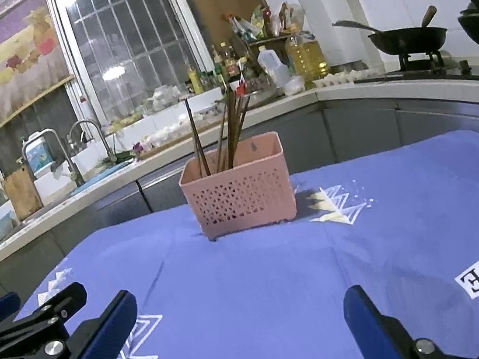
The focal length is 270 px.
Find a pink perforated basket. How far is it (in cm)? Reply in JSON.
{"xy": [253, 194], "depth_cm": 39.6}
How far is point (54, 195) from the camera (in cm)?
118.9
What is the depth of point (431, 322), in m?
0.180
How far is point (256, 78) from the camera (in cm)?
121.9
